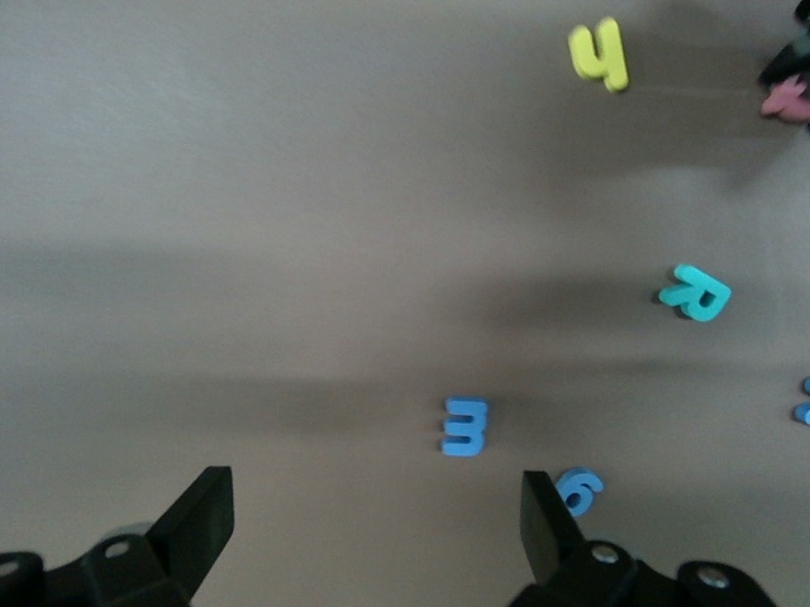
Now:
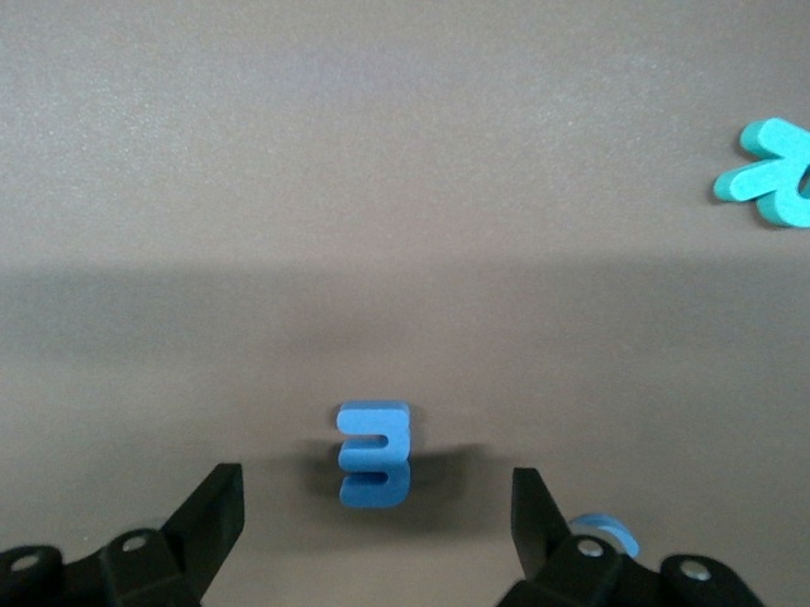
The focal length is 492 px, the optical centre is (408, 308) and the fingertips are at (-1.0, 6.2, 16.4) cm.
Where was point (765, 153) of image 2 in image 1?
[684, 281]
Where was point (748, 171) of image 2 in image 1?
[675, 291]
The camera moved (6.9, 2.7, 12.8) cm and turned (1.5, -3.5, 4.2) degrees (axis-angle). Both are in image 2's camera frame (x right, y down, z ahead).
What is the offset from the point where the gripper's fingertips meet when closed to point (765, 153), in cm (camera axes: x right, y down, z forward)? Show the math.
In image 1: (684, 281)
Lens distortion: small
Without the rotation = (684, 281) rotated by (-1.5, 3.5, -4.2) degrees = (722, 271)
Shift in y = 271 - 153 = 118 px
Pixels from centre = 271 - 308 = -37 px
Depth = (focal length * move down - pixels from centre * move ahead) / shift = (492 * 2.7 - (-37) * 12.8) / 118 = (1328.4 - (-473.6)) / 118 = 1802 / 118 = 15.3 cm
Right of the camera = (x - centre x) * depth / focal length = (765 - 408) * 15.3 / 492 = 11.1 cm
Down from the camera = (y - centre y) * depth / focal length = (153 - 308) * 15.3 / 492 = -4.8 cm
Offset = (right, down, depth) - fingertips = (11.1, -4.8, 15.3) - (-1.0, 6.2, 16.4) = (12.1, -11.0, -1.1) cm
Between the fingers? no
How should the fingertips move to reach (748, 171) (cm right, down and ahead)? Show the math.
In image 1: (675, 291)
Lens distortion: small
Without the rotation = (675, 291) rotated by (-1.5, 3.5, -4.2) degrees = (713, 282)
Shift in y = 282 - 171 = 111 px
Pixels from centre = 282 - 308 = -26 px
Depth = (focal length * move down - pixels from centre * move ahead) / shift = (492 * 2.7 - (-26) * 12.8) / 111 = (1328.4 - (-332.8)) / 111 = 1661.2 / 111 = 15.0 cm
Right of the camera ≈ 10.5 cm
Down from the camera ≈ -4.3 cm
Offset = (right, down, depth) - fingertips = (10.5, -4.3, 15.0) - (-1.0, 6.2, 16.4) = (11.5, -10.5, -1.4) cm
Between the fingers? no
